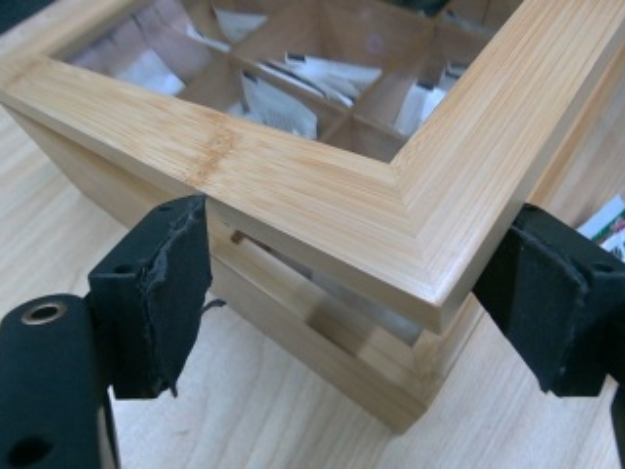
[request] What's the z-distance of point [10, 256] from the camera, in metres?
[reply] approx. 0.24 metres
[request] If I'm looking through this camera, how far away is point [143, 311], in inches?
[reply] approx. 3 inches
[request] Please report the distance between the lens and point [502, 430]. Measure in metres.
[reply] approx. 0.18 metres
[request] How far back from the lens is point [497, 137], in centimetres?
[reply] approx. 9 centimetres
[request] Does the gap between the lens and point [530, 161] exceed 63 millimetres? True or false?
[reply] true
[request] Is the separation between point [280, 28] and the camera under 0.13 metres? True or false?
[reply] false
